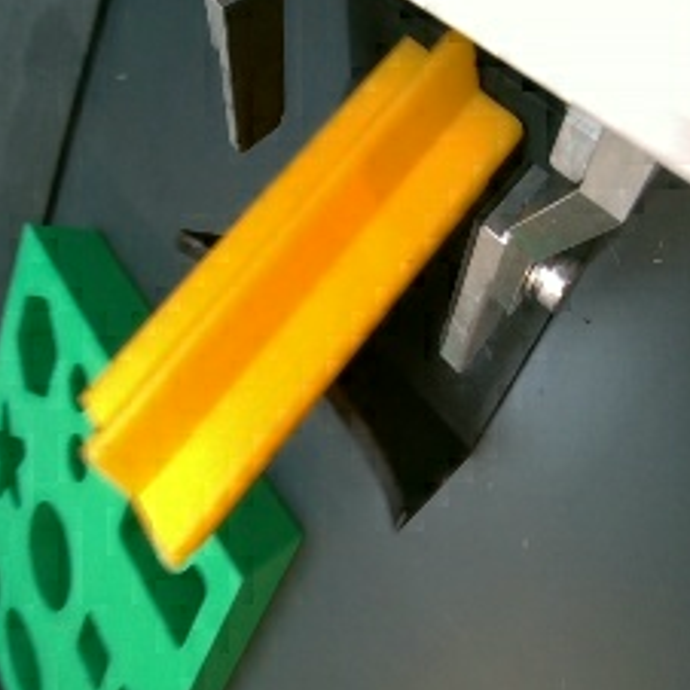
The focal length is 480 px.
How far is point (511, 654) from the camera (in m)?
0.20
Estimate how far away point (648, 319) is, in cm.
17.0
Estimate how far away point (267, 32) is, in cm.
15.7
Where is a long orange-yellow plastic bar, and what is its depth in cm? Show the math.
Pixel: (203, 398)
Edge pixels: (232, 229), (362, 341)
Apparent size = √((362 − 232)² + (341 − 229)²) = 172 px
Real size ≈ 5.3 cm
Distance from the camera = focal length × real size / apparent size = 480 × 5.3 / 172 = 14.8 cm
